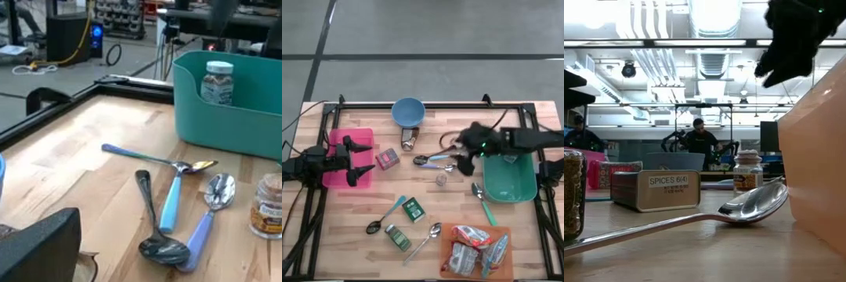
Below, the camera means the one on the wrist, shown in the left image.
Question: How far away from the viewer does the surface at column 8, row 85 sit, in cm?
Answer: 392.6

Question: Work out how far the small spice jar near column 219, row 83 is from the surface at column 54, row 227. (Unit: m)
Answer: 0.516

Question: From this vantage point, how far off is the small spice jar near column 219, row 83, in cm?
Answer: 57.4

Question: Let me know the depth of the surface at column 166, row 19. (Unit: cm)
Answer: 130.5

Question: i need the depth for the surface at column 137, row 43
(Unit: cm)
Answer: 513.7

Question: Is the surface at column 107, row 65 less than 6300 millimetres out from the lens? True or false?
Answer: True

